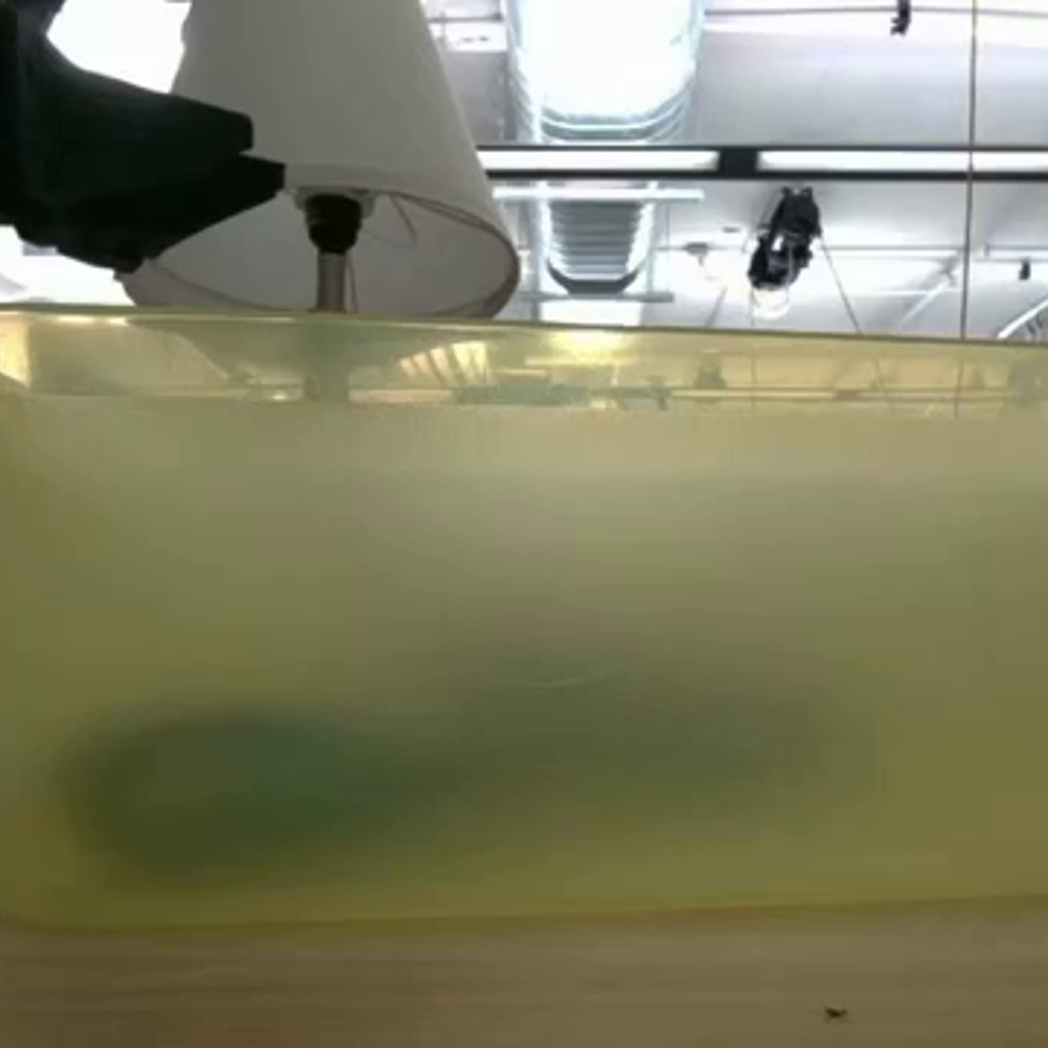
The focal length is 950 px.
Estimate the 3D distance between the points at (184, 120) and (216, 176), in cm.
6.8
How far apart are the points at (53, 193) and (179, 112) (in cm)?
5.2
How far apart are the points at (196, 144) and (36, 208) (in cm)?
9.3
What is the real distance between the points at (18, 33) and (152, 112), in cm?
4.4
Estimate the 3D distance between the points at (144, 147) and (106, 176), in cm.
1.7
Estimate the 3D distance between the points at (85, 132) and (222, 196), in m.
0.077
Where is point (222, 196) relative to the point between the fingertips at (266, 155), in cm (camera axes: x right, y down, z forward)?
-2.8, 0.6, 2.8
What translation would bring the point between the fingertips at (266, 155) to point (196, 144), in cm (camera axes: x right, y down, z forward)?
-1.3, 1.0, -3.7
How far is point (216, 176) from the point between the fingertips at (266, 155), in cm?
4.1
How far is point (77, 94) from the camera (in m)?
0.329
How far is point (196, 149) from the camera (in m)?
0.341
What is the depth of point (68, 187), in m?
0.328
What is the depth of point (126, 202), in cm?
40.8
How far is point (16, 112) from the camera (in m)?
0.309
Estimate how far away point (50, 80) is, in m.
0.323
